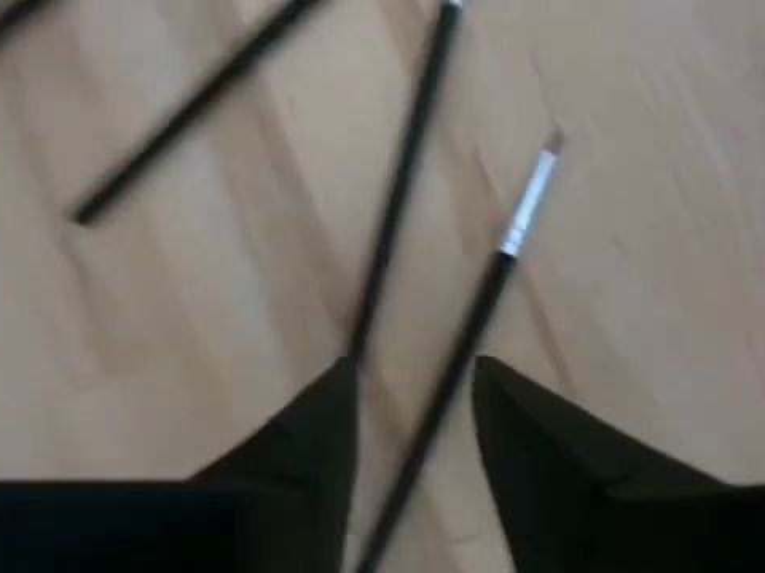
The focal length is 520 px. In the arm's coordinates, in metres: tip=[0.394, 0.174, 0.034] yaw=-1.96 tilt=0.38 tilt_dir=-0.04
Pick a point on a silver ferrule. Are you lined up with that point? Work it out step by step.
Silver ferrule: at (531, 199)
Going straight down, the gripper lands at: (417, 354)
Offset right in the picture ≈ 0.031 m
Offset up in the picture ≈ 0.043 m
Picture right, in the arm's axes = (cos(yaw), sin(yaw)) = (cos(-1.96), sin(-1.96)) = (-0.379, -0.925)
Picture up, in the arm's axes = (-sin(yaw), cos(yaw)) = (0.925, -0.379)
Move = offset right × picture right + offset up × picture up = 0.031 × (-0.379, -0.925) + 0.043 × (0.925, -0.379) = (0.028, -0.045) m
Target = tip + move = (0.394, 0.174) + (0.028, -0.045) = (0.422, 0.129) m
Distance to move = √(0.028² + (-0.045)²) = 0.053 m
Lined up (within 0.02 m)? 0.053 ≥ 0.02, so no
